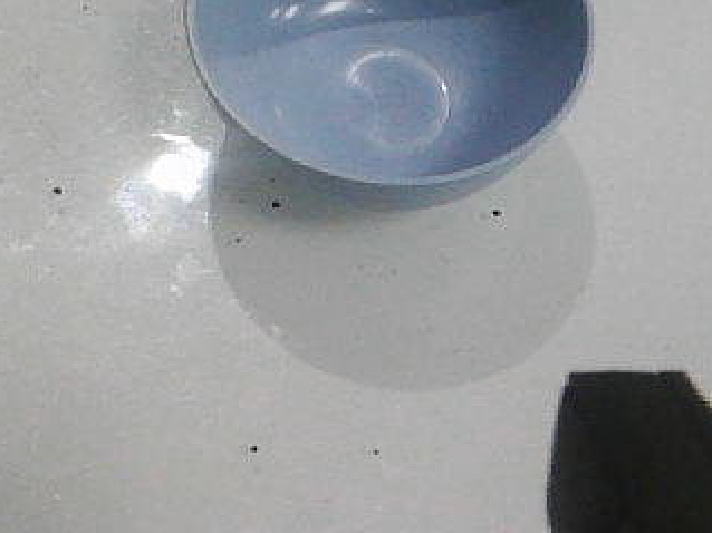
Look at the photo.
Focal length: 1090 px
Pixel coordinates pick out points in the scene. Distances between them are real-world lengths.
The spot at (469,108) lies at a distance from the spot at (568,250) of about 6.2 cm.
The spot at (568,250) lies at roughly 38.8 cm from the camera.
From the viewpoint of this photo, the spot at (570,21) is 37.0 cm away.
Along the camera's viewing axis, the spot at (666,257) is 39.0 cm out.
The spot at (277,440) and the spot at (570,21) sit about 16.9 cm from each other.
The distance between the lens and the spot at (353,284) is 37.6 cm.
The vector from the spot at (30,335) to the spot at (666,257) has a length of 21.8 cm.
From the lens, the spot at (277,440) is about 35.0 cm away.
